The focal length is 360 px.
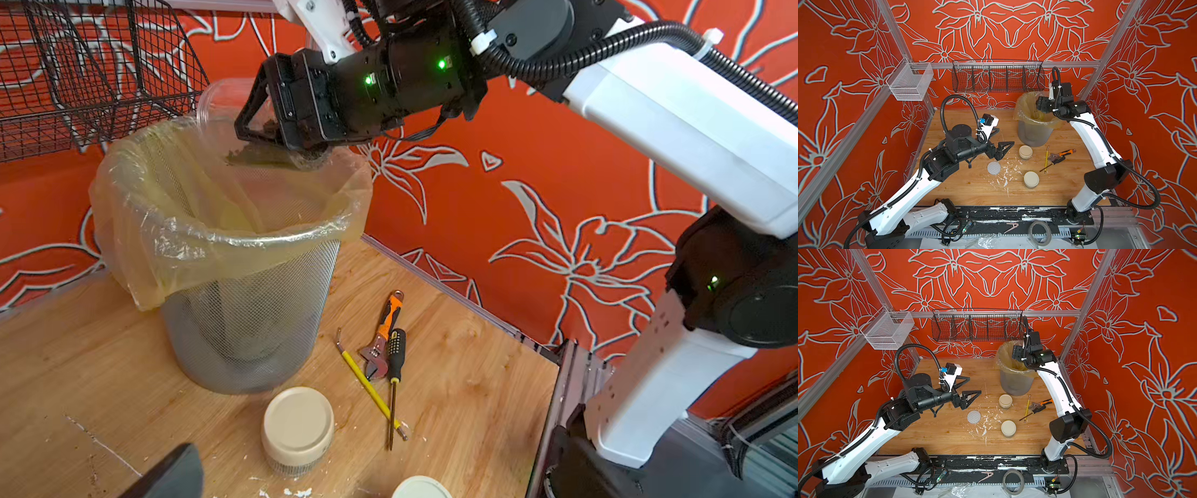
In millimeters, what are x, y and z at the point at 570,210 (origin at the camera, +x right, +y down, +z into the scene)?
(309, -65, 684)

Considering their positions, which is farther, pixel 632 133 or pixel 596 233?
pixel 596 233

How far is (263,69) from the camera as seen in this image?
0.315 m

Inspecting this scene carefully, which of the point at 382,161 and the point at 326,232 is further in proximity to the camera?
the point at 382,161

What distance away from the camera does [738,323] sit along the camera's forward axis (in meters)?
0.306

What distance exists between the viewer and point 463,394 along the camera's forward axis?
603 millimetres

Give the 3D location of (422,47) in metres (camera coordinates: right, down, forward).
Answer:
(0.017, -0.140, 0.274)

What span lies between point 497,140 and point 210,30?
52.7 centimetres

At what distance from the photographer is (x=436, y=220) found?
32.79 inches

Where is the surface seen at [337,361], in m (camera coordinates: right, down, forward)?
(-0.101, 0.171, 0.584)

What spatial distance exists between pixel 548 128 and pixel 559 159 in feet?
0.183

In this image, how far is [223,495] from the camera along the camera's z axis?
405 millimetres

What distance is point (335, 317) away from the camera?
2.131ft

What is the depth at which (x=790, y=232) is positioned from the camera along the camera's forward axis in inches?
10.73

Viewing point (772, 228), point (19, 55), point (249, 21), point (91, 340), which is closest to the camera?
point (772, 228)

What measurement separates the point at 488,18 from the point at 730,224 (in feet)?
0.848

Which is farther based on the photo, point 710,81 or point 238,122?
point 238,122

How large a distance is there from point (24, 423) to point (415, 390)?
1.648 ft

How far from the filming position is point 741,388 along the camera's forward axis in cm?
66.8

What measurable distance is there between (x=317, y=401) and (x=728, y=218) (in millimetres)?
440

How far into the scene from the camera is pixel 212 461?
427 mm

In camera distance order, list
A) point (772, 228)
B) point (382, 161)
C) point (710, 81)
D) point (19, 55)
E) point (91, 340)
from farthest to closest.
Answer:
1. point (382, 161)
2. point (91, 340)
3. point (19, 55)
4. point (772, 228)
5. point (710, 81)

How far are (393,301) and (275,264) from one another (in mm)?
381
